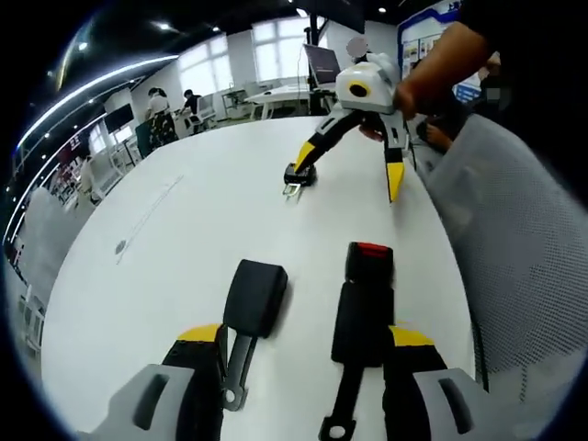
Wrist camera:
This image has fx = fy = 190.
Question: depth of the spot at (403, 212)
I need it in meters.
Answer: 0.27 meters

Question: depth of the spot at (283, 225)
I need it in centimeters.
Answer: 27 centimeters

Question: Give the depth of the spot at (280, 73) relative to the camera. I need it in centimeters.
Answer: 317 centimeters

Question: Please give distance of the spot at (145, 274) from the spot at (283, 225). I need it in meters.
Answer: 0.24 meters

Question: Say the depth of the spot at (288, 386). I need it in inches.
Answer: 5 inches

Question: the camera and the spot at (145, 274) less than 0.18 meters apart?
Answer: no

